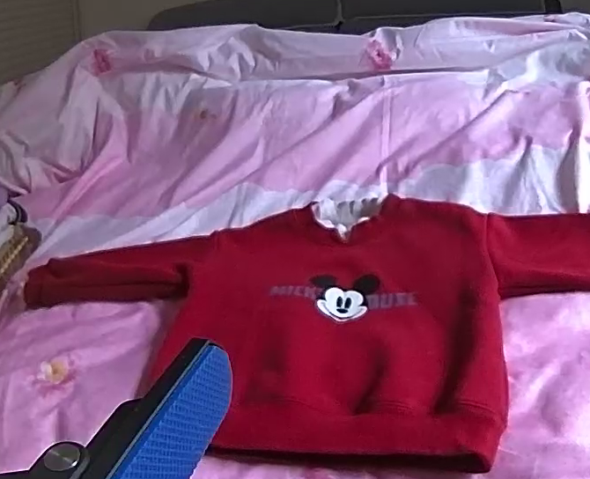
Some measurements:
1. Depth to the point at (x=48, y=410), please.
Around 20.3 inches.
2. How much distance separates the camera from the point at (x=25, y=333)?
Around 24.9 inches.
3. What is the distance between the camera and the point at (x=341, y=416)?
Around 17.7 inches.
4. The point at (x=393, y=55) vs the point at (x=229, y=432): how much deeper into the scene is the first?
Around 20.6 inches.
